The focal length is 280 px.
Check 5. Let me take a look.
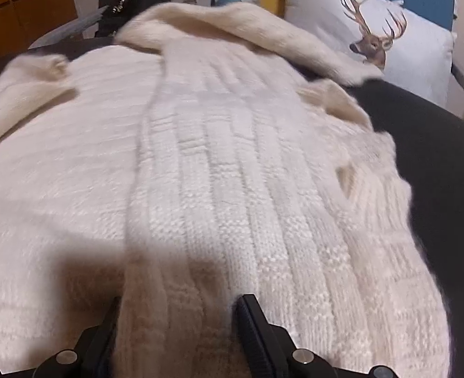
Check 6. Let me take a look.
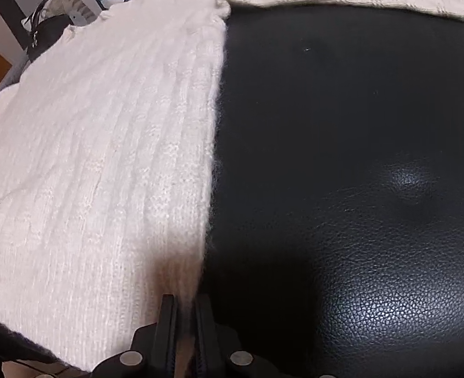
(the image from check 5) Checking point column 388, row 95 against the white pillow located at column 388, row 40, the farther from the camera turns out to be the white pillow located at column 388, row 40.
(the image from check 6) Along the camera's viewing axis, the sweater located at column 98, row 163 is 7.2 inches out.
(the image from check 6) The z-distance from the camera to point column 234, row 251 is 5.2 inches.
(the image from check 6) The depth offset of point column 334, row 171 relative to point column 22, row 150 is -4.3 inches.
